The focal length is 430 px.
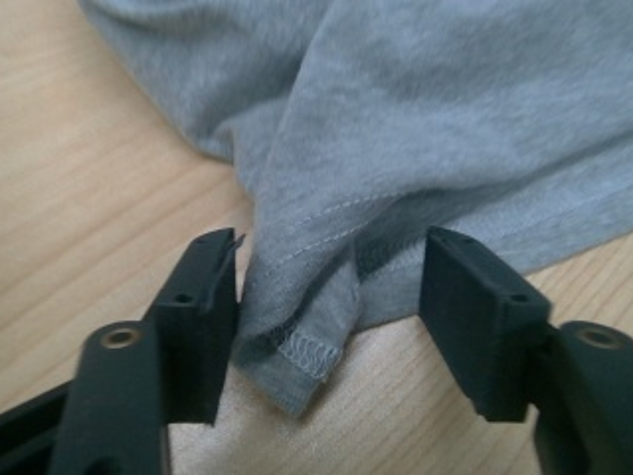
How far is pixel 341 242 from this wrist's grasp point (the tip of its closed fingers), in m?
0.027

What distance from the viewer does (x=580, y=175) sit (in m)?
0.109

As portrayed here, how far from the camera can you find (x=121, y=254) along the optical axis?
4.95 inches

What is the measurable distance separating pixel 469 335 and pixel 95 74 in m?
0.160

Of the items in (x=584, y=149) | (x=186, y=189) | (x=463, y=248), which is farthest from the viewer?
(x=186, y=189)

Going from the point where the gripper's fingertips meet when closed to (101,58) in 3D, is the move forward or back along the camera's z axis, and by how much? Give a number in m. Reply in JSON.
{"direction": "forward", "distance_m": 0.049}

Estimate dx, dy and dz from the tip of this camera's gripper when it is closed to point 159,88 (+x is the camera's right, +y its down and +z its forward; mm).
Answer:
(-48, -51, 9)

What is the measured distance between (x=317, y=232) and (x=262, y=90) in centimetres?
5.2

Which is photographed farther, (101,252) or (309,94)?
(101,252)

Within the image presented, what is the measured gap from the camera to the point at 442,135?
99 mm

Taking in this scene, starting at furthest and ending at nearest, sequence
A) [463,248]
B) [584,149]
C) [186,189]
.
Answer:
[186,189]
[584,149]
[463,248]

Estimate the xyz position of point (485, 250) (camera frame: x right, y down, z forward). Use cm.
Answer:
(3.3, 0.2, 8.6)

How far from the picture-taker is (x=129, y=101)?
152 mm

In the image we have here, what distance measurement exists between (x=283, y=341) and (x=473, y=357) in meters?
0.037

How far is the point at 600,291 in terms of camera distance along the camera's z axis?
4.57 inches

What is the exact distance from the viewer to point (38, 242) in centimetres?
12.9

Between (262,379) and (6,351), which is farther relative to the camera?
(6,351)

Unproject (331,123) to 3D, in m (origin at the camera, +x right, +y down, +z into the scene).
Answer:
(0.003, -0.026, 0.097)

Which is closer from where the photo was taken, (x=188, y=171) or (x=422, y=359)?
(x=422, y=359)

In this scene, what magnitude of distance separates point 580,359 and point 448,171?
0.147 ft

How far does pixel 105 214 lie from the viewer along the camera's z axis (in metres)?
0.132

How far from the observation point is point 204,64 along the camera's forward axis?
114 millimetres

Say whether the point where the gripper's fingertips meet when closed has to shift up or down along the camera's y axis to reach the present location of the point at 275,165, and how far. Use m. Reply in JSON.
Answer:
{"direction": "up", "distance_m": 0.023}

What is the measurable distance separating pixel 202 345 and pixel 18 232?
0.326 ft

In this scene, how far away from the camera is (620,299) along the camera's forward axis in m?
0.115

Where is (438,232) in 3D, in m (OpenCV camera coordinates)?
(0.026, -0.001, 0.094)

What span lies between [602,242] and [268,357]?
8.4cm
